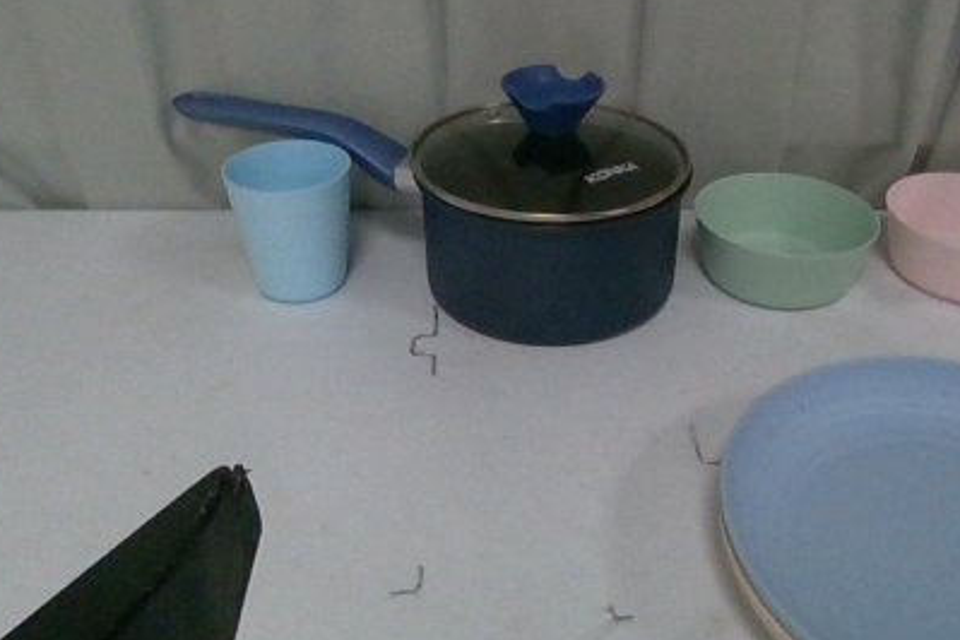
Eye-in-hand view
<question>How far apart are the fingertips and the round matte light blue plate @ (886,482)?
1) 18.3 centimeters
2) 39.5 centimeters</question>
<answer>2</answer>
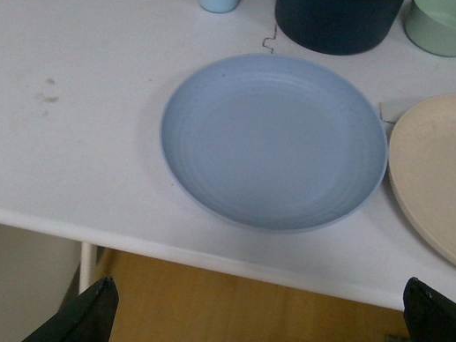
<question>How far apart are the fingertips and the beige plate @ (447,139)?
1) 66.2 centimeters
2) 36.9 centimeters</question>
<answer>2</answer>
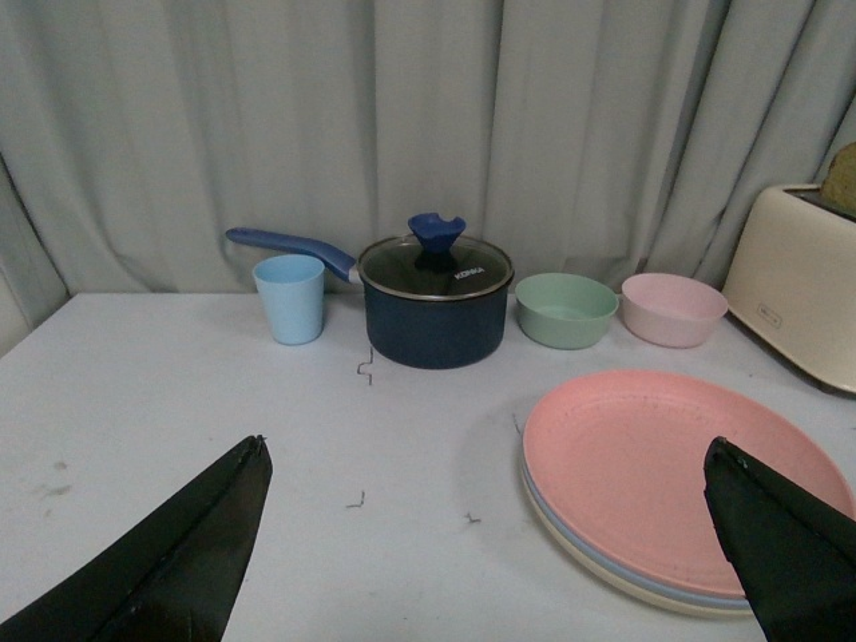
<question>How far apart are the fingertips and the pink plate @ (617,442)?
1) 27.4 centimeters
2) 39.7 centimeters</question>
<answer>2</answer>
